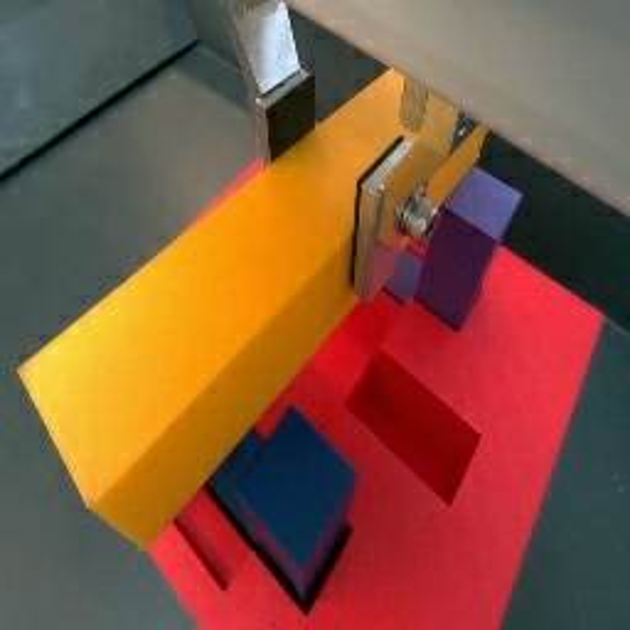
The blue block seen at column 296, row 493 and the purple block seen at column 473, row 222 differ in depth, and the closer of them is the blue block.
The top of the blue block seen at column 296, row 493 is 10.9 centimeters above the table.
